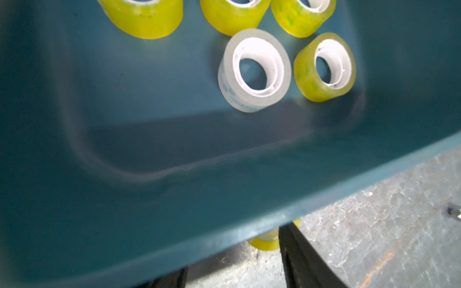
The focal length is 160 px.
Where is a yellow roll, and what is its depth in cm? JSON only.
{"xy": [229, 16], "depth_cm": 10.5}
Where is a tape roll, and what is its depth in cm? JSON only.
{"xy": [253, 44], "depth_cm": 10.6}
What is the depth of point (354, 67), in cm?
12.9
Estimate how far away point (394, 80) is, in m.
0.127
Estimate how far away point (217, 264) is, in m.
0.107
